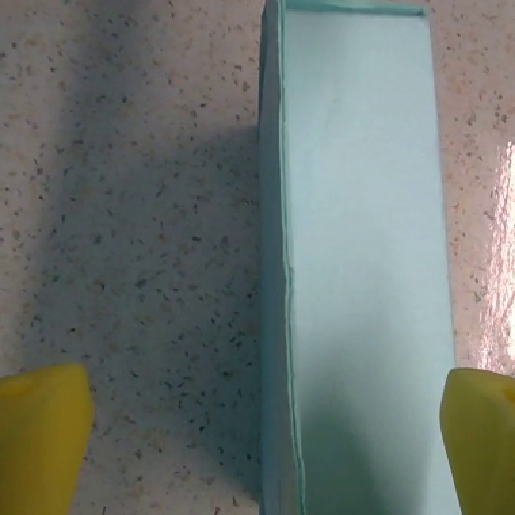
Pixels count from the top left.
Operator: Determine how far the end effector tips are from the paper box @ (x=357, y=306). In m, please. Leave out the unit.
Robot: 0.034
